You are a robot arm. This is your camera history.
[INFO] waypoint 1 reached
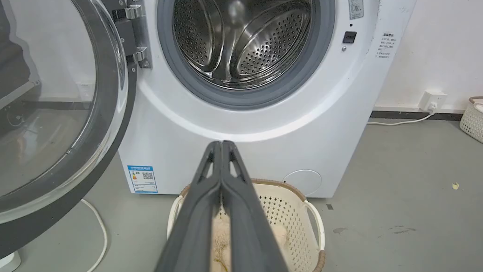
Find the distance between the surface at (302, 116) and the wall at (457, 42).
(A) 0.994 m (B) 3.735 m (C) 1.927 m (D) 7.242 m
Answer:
A
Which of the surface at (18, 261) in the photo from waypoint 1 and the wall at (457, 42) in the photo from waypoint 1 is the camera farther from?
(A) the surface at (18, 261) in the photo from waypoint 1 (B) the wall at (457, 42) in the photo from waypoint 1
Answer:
B
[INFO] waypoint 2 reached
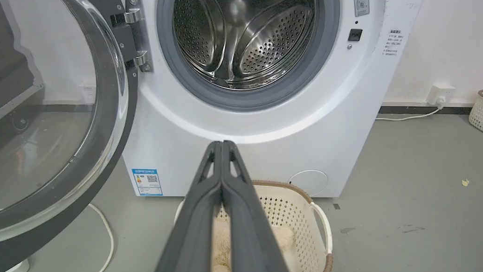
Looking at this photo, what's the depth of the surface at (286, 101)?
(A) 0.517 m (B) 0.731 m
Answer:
A
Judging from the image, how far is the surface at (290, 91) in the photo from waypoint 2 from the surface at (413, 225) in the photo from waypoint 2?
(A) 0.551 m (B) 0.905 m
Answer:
A
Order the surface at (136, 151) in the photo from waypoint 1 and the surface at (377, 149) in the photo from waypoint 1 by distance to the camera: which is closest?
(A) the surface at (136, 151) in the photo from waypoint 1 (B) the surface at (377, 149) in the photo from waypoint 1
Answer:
A
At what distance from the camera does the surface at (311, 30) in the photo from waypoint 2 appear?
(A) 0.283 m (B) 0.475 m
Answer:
B
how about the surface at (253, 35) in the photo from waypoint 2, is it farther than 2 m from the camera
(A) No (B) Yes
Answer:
A
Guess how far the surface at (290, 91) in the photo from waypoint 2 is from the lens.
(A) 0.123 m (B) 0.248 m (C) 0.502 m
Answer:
C
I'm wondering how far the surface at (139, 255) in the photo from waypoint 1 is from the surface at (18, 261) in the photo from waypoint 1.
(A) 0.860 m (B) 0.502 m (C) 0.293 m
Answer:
C
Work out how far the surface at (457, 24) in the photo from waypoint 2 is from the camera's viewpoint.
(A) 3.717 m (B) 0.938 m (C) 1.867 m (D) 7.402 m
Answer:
B
